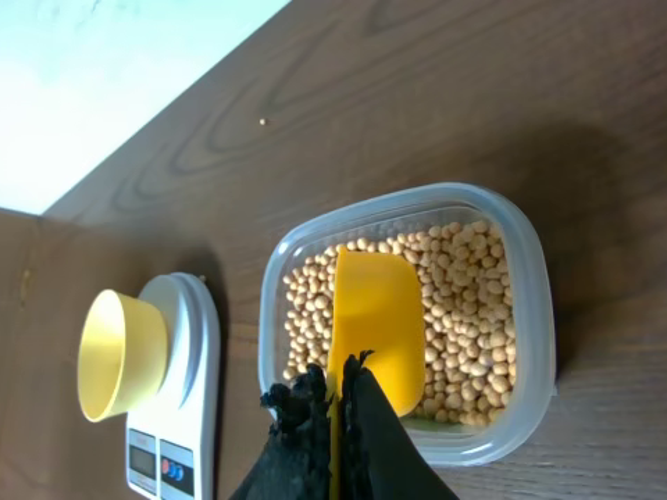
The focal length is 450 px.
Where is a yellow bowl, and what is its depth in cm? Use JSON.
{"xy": [109, 360], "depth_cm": 46.8}
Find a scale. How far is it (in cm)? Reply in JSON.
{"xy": [170, 422], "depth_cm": 42.3}
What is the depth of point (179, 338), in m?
0.409
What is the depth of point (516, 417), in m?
0.159
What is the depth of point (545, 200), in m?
0.237
